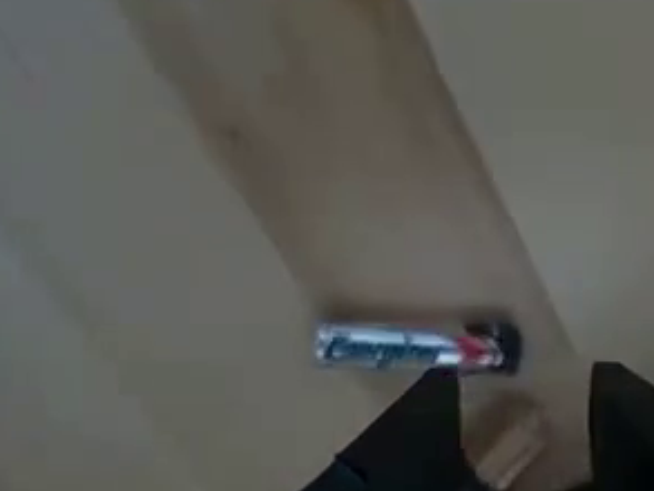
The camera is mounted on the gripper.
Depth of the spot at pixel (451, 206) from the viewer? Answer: 14.6 centimeters
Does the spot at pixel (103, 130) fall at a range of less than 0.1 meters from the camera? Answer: No
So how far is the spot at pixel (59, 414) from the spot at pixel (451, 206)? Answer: 10.1 centimeters
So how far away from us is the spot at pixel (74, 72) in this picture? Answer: 14.2 centimeters
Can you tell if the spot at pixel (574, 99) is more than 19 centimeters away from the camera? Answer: No
